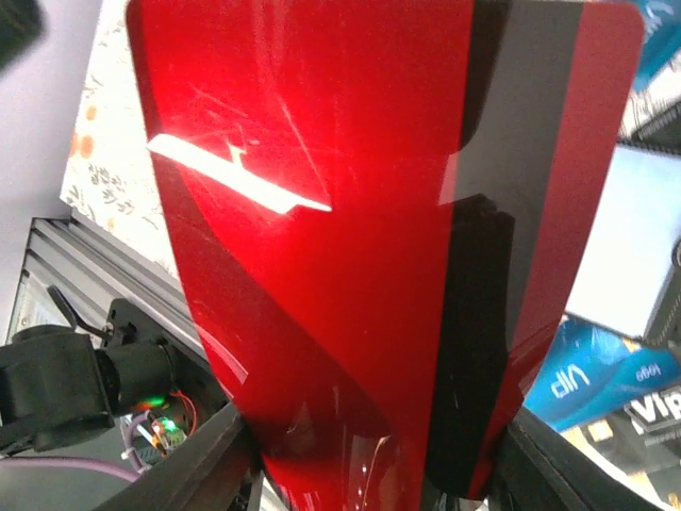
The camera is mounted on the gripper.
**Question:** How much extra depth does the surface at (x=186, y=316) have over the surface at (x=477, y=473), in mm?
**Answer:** Around 377 millimeters.

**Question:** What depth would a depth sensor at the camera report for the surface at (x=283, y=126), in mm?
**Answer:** Around 55 millimeters.

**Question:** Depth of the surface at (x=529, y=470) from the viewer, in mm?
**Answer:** Around 67 millimeters.

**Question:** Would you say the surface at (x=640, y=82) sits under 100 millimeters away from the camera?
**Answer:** No.

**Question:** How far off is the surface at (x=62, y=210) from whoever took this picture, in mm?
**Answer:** Around 596 millimeters.

